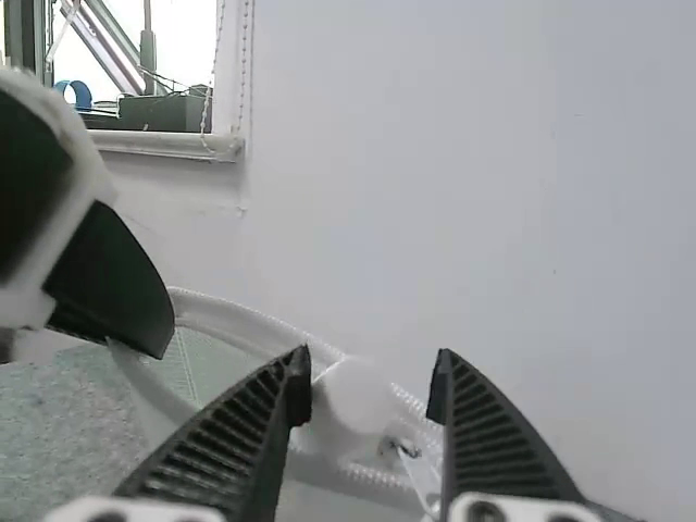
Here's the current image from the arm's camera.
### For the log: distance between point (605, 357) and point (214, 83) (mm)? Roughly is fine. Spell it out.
five hundred thirty-six millimetres

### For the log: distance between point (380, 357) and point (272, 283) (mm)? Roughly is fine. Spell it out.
one hundred seventy-one millimetres

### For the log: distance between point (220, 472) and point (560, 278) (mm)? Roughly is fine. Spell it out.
three hundred seventy-six millimetres

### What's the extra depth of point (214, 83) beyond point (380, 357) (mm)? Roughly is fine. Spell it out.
eighty-seven millimetres

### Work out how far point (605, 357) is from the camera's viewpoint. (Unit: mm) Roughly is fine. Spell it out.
three hundred ninety-five millimetres

